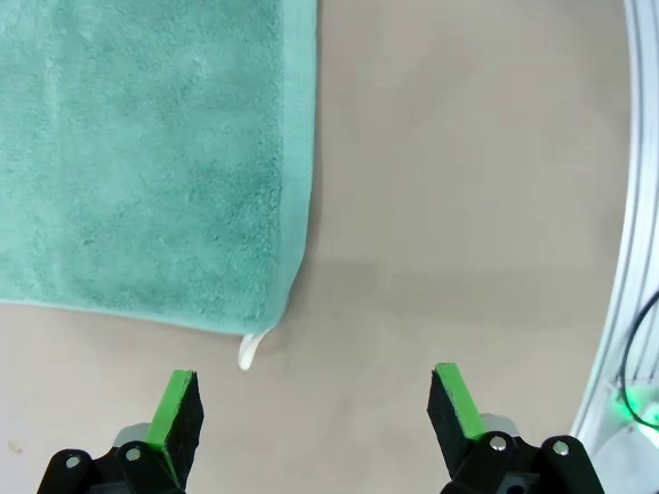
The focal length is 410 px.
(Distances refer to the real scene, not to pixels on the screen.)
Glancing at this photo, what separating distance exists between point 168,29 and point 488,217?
0.694ft

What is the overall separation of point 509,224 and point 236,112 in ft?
0.533

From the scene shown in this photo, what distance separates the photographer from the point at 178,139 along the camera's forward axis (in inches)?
8.69

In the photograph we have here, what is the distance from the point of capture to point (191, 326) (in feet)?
0.801

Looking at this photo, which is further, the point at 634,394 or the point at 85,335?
the point at 634,394

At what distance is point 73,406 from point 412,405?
0.263 metres

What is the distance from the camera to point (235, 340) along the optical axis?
24.6 centimetres

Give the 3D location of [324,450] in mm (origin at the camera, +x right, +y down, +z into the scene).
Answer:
(-2, 138, 259)

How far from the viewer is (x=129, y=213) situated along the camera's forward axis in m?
0.233

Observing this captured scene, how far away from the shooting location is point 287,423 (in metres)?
0.256

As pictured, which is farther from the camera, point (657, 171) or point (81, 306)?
point (657, 171)

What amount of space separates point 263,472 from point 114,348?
0.139 meters

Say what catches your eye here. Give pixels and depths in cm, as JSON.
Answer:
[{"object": "towel", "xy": [125, 142], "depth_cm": 22.4}]

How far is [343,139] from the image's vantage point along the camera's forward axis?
0.215m

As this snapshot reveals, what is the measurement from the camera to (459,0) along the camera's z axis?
192 mm

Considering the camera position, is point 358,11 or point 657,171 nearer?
point 358,11

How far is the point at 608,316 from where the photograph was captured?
0.729ft

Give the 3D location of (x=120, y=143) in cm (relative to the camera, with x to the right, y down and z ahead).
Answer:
(-12.6, -6.4, 22.4)
